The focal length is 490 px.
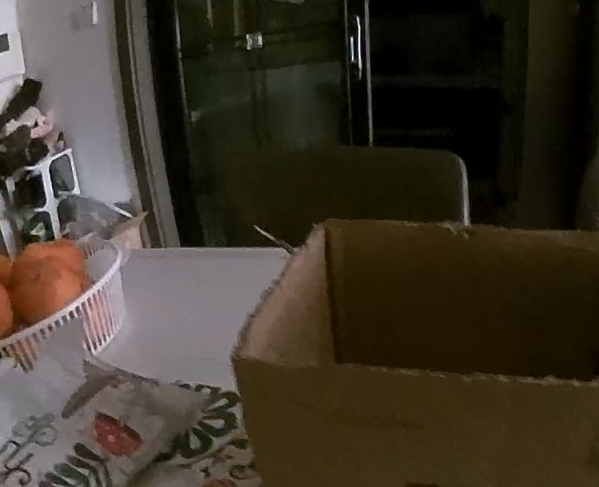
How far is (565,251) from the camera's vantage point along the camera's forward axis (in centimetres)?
25.9

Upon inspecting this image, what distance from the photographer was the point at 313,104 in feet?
5.156

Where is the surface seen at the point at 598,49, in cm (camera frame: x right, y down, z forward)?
(77.8, -60.2, 113.0)

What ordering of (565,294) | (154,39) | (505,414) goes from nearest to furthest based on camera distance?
(505,414)
(565,294)
(154,39)

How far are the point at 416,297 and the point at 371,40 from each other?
1354 mm

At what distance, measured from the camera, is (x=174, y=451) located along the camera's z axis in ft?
1.133

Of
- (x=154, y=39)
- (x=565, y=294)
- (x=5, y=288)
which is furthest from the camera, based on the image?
(x=154, y=39)

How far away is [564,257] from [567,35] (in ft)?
4.567

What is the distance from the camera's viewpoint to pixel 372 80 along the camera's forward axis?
1.507m

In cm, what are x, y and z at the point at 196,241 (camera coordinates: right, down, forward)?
(-40.8, -1.8, 192.8)

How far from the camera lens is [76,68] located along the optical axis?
1683mm

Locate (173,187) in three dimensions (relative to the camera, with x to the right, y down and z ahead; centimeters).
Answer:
(-48.3, -22.8, 184.1)

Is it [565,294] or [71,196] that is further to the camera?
[71,196]

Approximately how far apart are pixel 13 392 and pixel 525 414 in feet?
1.012

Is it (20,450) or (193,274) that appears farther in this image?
(193,274)

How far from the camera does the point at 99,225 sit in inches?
67.46

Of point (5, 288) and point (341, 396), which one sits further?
point (5, 288)

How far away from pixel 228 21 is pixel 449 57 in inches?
28.72

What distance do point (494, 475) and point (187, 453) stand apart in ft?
0.824

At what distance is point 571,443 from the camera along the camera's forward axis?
0.477 feet

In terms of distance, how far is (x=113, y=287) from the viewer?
52.3cm

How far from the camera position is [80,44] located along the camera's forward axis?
1639mm

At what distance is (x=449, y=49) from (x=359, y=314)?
1.361 m
